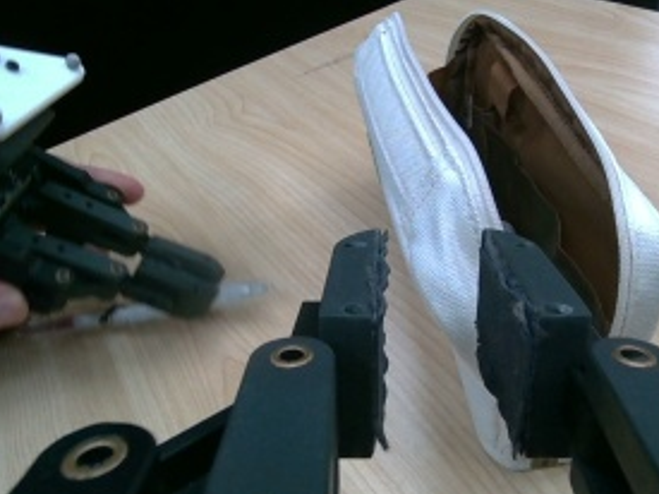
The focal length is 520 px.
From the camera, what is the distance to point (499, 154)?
24.5 centimetres

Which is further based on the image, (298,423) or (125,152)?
(125,152)

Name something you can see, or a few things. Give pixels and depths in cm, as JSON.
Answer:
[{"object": "pencil case", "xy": [410, 171], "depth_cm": 16.6}]

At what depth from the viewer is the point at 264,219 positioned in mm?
339

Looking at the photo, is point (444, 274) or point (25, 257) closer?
point (444, 274)

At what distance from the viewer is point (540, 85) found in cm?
19.9

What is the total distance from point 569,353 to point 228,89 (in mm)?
470

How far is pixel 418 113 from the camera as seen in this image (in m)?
0.174

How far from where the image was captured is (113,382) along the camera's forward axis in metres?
0.270

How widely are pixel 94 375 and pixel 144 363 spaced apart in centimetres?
2.6

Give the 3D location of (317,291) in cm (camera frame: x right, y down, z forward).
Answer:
(-0.6, 2.4, 28.1)

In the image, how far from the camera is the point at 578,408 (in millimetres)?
70

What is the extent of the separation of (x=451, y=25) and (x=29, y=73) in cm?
40.5

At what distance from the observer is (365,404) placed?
0.257 feet

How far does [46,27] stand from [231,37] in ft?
0.935

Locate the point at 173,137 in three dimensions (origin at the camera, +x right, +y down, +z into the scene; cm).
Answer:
(-12.7, -9.1, 44.8)

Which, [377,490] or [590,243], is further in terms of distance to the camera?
[377,490]

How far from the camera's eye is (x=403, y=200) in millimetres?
168
